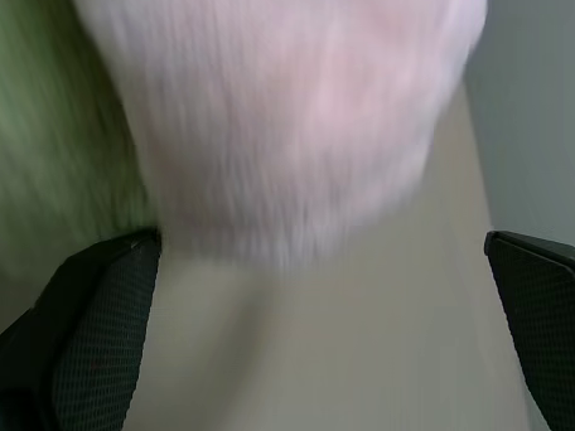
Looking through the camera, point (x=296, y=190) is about 74 millimetres away.
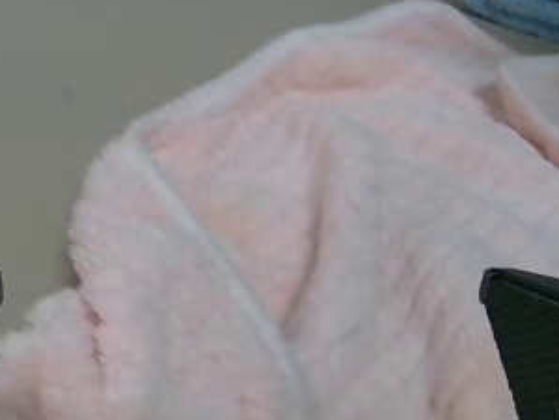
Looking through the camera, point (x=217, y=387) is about 173 millimetres away.
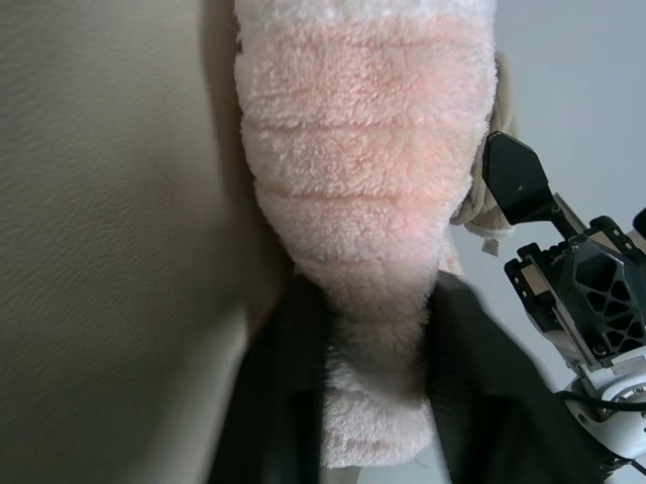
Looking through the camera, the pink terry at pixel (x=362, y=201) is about 65 millimetres away.
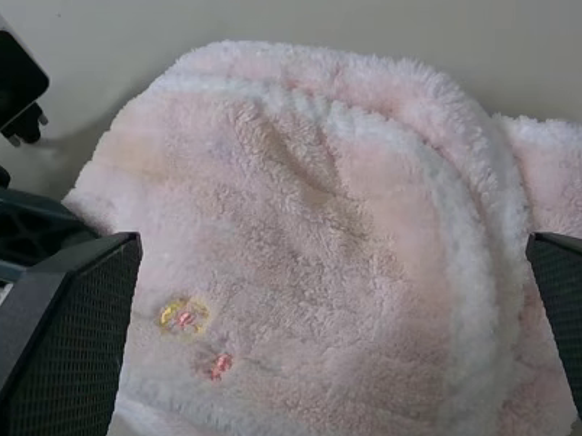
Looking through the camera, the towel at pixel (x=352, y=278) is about 147 millimetres away.
